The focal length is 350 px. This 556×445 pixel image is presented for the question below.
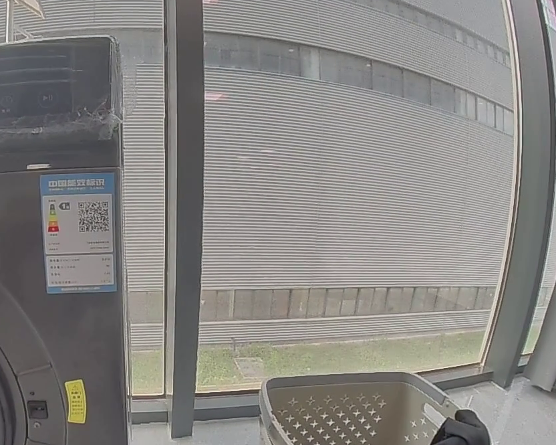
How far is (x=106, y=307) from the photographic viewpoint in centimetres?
28.4

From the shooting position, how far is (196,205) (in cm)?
82.1

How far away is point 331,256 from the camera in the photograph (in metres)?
1.17

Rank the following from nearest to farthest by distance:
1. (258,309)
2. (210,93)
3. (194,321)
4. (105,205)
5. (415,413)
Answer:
(105,205), (415,413), (194,321), (210,93), (258,309)

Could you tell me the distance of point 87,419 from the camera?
0.28 m

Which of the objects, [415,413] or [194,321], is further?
[194,321]

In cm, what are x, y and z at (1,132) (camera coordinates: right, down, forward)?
(-21.7, -8.9, 22.9)

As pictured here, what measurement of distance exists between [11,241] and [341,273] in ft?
3.48

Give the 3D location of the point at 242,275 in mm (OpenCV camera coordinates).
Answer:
(-103, 156, 1046)

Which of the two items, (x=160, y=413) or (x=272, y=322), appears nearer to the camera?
(x=160, y=413)

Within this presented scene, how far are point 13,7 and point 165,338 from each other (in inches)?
41.27

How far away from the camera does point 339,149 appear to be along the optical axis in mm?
1144

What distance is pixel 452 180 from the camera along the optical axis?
1.36 metres

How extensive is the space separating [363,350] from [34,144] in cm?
127.9

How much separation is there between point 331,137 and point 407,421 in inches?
31.51

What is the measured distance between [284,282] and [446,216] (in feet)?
2.32

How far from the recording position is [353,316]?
4.060ft

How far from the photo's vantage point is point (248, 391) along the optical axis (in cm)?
110.0

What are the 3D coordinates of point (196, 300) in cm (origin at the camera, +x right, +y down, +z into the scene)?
(-19.6, 19.2, 83.8)

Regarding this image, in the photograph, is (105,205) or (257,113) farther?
(257,113)

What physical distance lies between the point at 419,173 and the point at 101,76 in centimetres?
120.3

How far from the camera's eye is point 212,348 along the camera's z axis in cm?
103.3

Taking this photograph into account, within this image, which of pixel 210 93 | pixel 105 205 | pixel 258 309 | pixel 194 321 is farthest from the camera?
pixel 258 309
